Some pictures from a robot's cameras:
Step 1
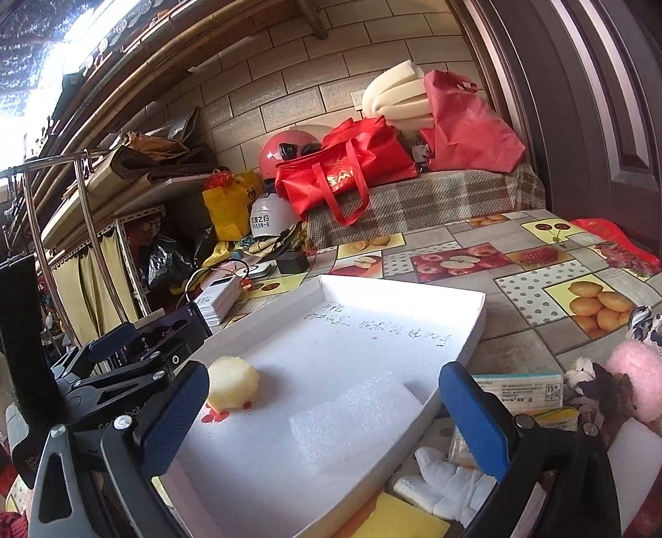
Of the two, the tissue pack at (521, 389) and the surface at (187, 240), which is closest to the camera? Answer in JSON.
{"estimate": "tissue pack at (521, 389)"}
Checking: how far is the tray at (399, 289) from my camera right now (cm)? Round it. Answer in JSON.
{"estimate_cm": 33}
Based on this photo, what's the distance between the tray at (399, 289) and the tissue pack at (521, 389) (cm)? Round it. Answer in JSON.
{"estimate_cm": 21}
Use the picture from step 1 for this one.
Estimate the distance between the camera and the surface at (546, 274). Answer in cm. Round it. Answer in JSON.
{"estimate_cm": 30}
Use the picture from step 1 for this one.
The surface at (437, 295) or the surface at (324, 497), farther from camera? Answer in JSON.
{"estimate": "surface at (437, 295)"}
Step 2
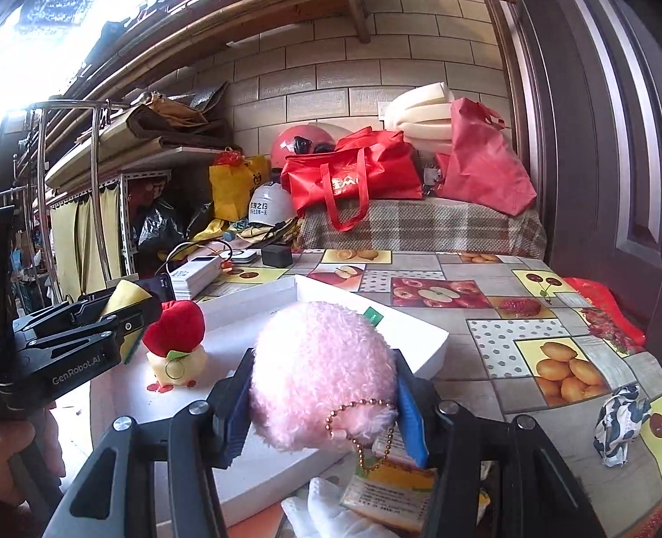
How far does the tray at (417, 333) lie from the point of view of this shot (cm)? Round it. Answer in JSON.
{"estimate_cm": 27}
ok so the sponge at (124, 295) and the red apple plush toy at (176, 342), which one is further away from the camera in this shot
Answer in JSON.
{"estimate": "red apple plush toy"}
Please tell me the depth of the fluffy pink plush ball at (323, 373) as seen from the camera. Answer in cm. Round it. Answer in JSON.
{"estimate_cm": 9}
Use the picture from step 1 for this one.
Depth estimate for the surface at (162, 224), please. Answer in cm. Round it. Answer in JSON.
{"estimate_cm": 107}
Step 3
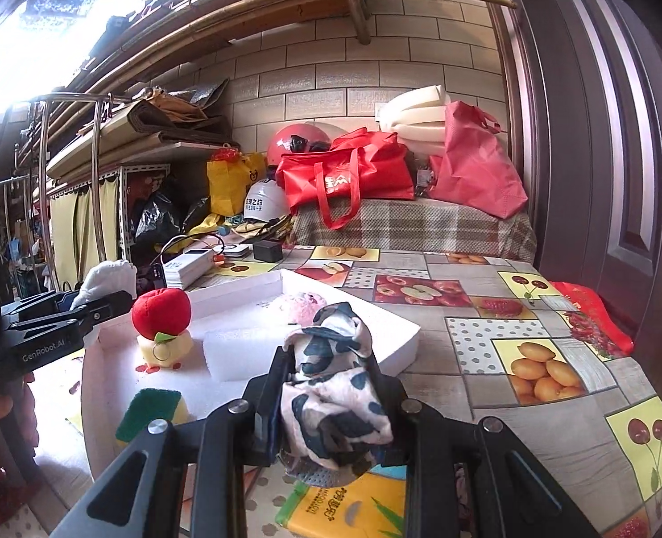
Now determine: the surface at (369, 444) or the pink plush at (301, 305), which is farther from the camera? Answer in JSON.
{"estimate": "pink plush at (301, 305)"}
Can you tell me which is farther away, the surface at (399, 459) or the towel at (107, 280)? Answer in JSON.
{"estimate": "towel at (107, 280)"}
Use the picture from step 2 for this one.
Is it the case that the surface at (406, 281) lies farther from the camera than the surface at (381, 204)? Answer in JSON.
{"estimate": false}
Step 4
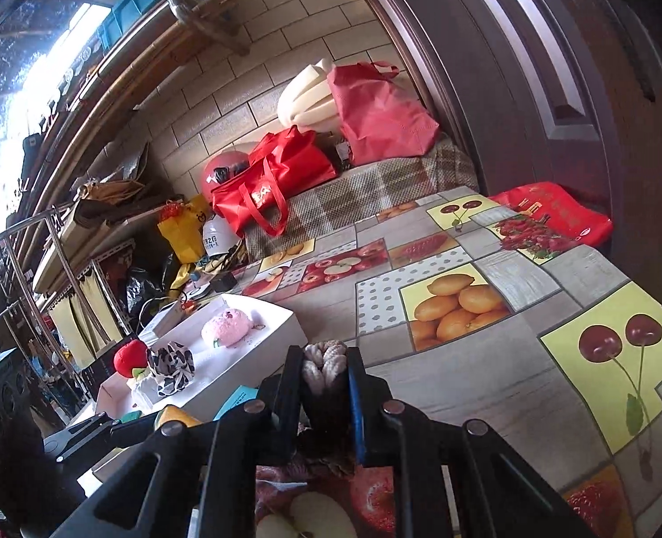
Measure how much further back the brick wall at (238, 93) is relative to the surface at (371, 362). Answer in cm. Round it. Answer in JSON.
{"estimate_cm": 75}
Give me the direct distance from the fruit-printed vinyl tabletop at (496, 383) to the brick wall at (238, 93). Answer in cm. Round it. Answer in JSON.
{"estimate_cm": 131}
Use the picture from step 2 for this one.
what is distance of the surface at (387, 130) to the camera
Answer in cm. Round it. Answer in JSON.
{"estimate_cm": 80}
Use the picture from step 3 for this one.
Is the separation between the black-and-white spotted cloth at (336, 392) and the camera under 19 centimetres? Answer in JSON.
{"estimate": true}
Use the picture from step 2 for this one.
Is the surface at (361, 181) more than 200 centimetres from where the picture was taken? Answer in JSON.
{"estimate": false}
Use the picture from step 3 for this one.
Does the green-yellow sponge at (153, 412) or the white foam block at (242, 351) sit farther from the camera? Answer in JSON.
{"estimate": "white foam block"}
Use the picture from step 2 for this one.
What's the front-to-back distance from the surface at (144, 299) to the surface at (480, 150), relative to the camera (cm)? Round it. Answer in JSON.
{"estimate_cm": 47}
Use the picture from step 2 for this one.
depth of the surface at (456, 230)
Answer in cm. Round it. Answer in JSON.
{"estimate_cm": 70}
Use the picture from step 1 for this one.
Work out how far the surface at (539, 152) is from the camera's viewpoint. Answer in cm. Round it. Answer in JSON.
{"estimate_cm": 60}
